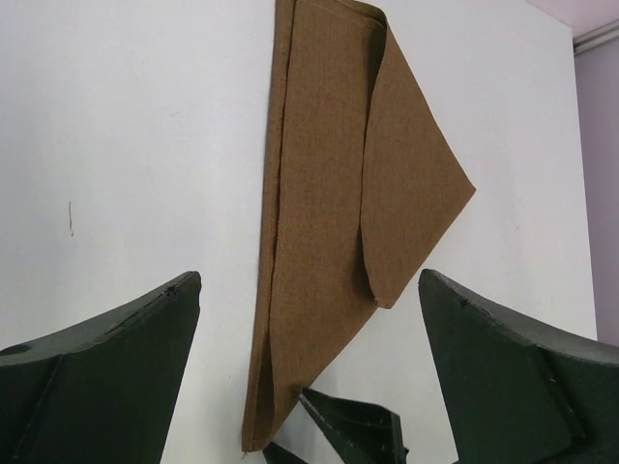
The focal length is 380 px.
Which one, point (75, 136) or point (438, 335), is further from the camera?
point (75, 136)

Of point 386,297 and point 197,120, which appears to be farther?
point 386,297

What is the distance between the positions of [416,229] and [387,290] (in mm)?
88

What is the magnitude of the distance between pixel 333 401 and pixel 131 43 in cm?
33.7

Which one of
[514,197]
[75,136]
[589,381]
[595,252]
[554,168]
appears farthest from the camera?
[595,252]

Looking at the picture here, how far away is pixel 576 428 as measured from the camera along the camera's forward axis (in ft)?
0.209

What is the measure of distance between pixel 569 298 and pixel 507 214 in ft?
0.782

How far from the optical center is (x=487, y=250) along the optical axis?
1.787ft

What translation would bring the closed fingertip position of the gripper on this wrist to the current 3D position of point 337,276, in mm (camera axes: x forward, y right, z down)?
(243, 27, 26)

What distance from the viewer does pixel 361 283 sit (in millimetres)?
408

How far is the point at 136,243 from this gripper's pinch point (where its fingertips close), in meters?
0.197

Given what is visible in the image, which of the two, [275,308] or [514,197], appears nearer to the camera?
[275,308]

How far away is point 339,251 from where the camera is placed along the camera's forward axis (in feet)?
1.300

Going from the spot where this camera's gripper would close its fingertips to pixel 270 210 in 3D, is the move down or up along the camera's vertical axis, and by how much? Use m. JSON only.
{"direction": "up", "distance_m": 0.041}

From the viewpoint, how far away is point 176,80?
0.315 metres

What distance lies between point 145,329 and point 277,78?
0.319 m

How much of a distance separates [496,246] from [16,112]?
0.570 m

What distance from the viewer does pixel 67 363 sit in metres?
0.069

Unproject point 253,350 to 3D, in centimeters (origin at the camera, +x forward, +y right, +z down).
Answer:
(34.0, -5.3, 10.4)

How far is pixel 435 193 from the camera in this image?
48.0cm

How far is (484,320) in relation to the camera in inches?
3.70

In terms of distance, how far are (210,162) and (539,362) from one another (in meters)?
0.301

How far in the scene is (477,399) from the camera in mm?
98

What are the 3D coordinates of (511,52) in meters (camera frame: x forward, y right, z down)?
(0.607, 0.322, -0.296)

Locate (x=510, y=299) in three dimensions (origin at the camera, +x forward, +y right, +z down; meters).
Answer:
(0.570, 0.300, 0.097)

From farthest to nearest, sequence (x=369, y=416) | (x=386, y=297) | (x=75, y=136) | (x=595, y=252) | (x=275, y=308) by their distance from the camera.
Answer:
(x=595, y=252), (x=386, y=297), (x=275, y=308), (x=369, y=416), (x=75, y=136)

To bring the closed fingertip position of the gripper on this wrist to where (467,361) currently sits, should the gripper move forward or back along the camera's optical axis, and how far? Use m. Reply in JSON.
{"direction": "back", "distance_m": 0.045}
